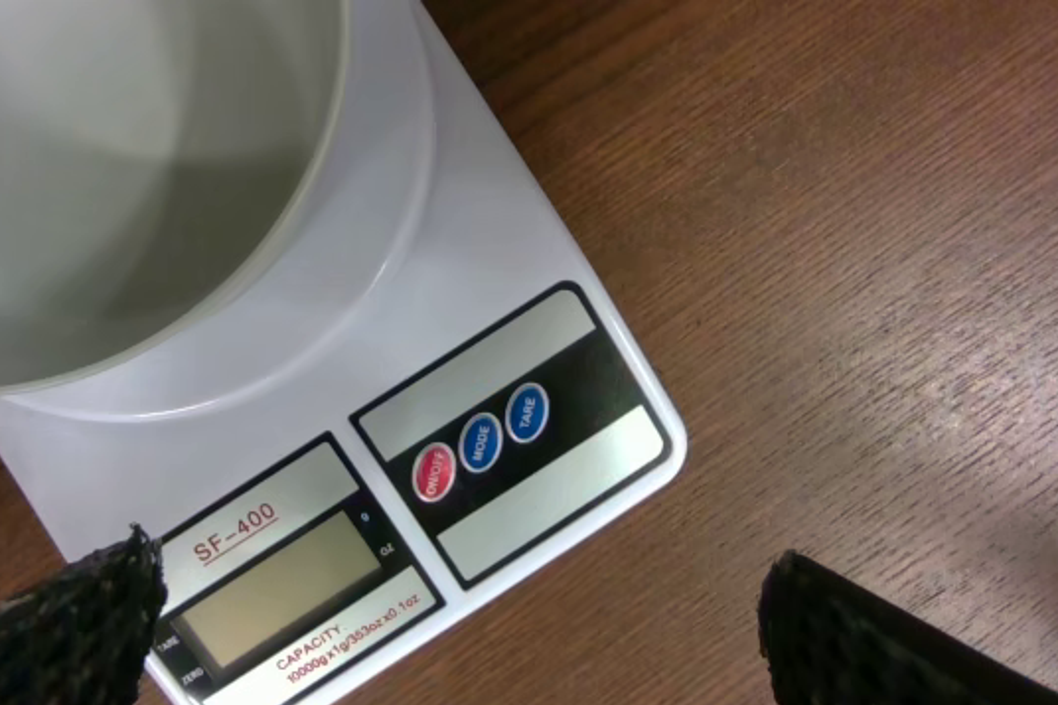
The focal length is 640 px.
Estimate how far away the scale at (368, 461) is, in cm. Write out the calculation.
Physical size ≈ 15.2 cm
Edges: (56, 540), (556, 215)
Size in pixels = √((556 − 56)² + (540 − 215)²) = 596 px
Depth = focal length × physical size ÷ size in pixels = 640 × 15.2 ÷ 596 = 16.3 cm
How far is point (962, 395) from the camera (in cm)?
19.2
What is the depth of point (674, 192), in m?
0.191
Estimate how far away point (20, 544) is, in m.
0.182
